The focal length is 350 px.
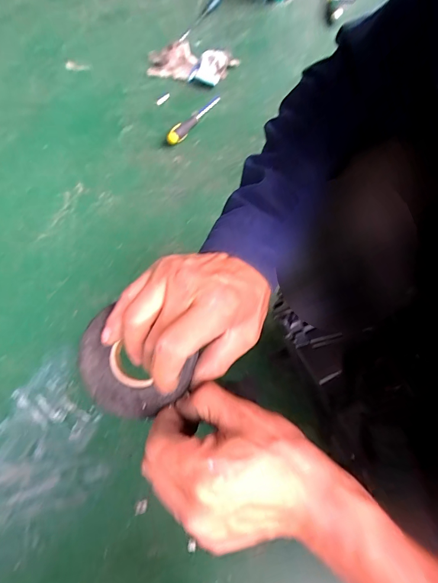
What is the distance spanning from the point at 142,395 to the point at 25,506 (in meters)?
0.426

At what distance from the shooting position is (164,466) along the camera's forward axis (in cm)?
21.1

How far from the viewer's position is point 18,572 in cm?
48.0

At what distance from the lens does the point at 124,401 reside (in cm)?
25.4

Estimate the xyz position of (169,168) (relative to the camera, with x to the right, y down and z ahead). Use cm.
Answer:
(-11.6, -28.8, 81.7)

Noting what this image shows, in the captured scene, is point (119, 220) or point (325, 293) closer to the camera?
point (325, 293)

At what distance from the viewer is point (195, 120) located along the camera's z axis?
870mm

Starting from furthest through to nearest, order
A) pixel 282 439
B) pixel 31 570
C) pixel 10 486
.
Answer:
1. pixel 10 486
2. pixel 31 570
3. pixel 282 439

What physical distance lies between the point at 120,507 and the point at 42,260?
477mm

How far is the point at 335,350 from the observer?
39.9 cm

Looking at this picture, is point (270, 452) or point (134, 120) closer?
point (270, 452)

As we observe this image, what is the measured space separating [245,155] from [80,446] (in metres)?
0.713

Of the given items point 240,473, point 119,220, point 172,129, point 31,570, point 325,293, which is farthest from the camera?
point 172,129

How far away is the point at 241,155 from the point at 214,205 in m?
0.167

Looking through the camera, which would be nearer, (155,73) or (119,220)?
(119,220)

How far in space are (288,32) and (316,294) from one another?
1.042 meters

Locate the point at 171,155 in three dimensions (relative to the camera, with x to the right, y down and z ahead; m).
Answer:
(-0.113, -0.321, 0.822)

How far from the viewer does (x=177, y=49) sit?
2.976 feet

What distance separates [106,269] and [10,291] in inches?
7.16

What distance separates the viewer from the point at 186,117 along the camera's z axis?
91.0cm

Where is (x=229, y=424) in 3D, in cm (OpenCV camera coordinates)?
(0.7, 8.6, 22.4)

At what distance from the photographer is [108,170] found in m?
0.788

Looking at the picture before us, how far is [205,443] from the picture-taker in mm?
210
